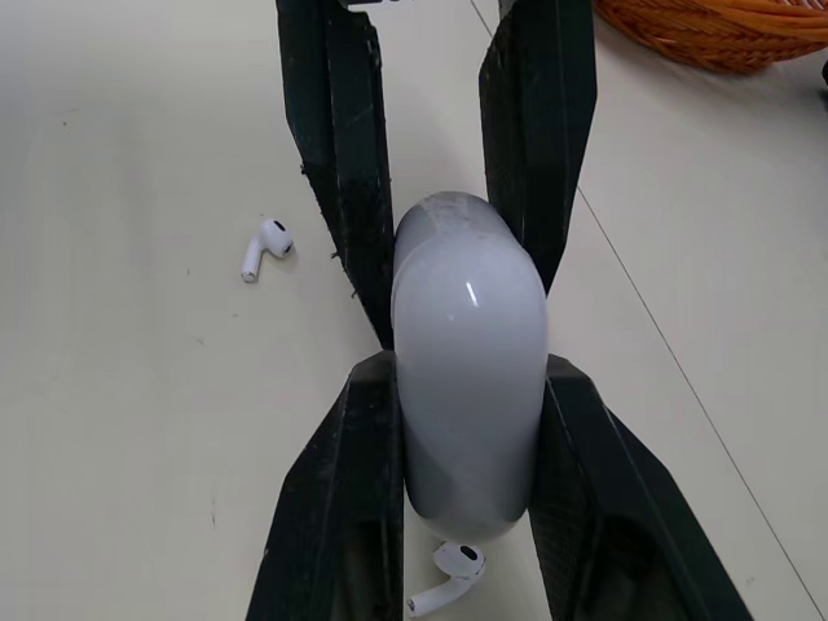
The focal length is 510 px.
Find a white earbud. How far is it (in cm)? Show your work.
Location: (272, 238)
Opposite edges: (242, 270), (284, 228)
Size in the image = √((284 - 242)² + (270 - 228)²) = 59 px
Real size ≈ 2.8 cm
Distance = focal length × real size / size in the image = 510 × 2.8 / 59 = 24.2 cm
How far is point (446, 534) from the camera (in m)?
0.08
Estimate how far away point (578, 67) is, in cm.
8.6
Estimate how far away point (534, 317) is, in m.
0.07
